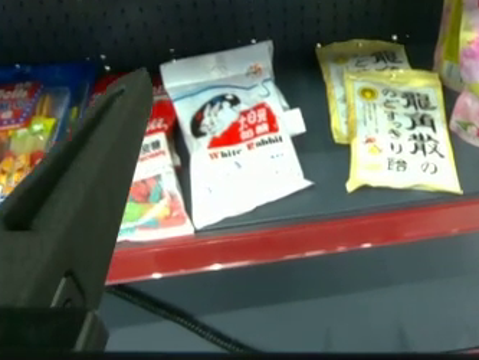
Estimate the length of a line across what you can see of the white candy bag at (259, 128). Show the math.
Actual size ≈ 13.5 cm
Opposite edges: (188, 144), (299, 120)
Size in pixels = √((299 - 188)² + (144 - 120)²) = 114 px
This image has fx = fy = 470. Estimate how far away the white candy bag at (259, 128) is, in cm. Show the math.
Distance from the camera = focal length · actual size / size in pixels = 470 · 13.5 / 114 = 55.7 cm
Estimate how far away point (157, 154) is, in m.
0.530
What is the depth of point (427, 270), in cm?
88.3
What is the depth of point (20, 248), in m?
0.074
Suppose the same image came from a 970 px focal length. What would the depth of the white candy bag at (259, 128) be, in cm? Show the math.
Distance from the camera = focal length · actual size / size in pixels = 970 · 13.5 / 114 = 114.9 cm
